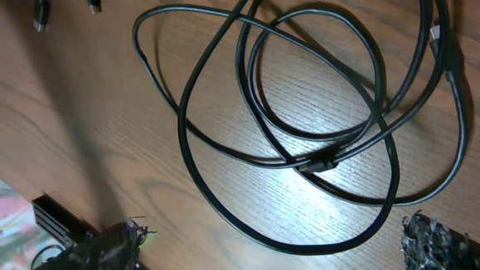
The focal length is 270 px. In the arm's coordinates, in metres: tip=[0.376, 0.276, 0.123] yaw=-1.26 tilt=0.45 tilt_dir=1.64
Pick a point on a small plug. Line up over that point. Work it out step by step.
Small plug: at (41, 16)
Where the gripper would land: (336, 145)
Offset right in the image ≈ -0.347 m
Offset up in the image ≈ 0.107 m
Image right, in the arm's axes = (cos(yaw), sin(yaw)) = (cos(-1.26), sin(-1.26)) = (0.306, -0.952)
Image up, in the arm's axes = (-sin(yaw), cos(yaw)) = (0.952, 0.306)
Move = offset right × image right + offset up × image up = -0.347 × (0.306, -0.952) + 0.107 × (0.952, 0.306) = (-0.004, 0.363) m
New position = tip + move = (0.376, 0.276) + (-0.004, 0.363) = (0.372, 0.639) m
Distance to move = √((-0.004)² + 0.363²) = 0.363 m
Lined up to begin with (within 0.02 m)? 0.363 ≥ 0.02, so no
